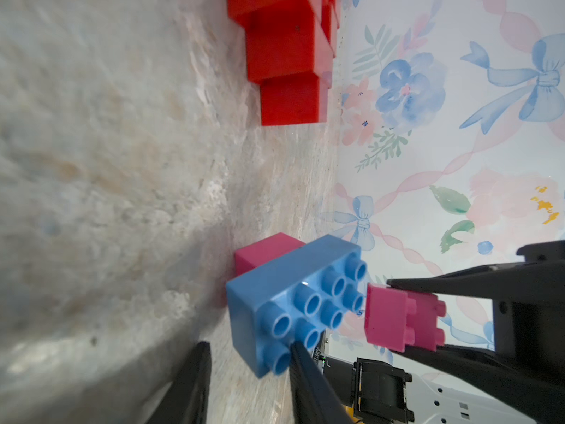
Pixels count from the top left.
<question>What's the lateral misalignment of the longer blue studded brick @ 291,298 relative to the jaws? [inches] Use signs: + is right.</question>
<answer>0.6</answer>
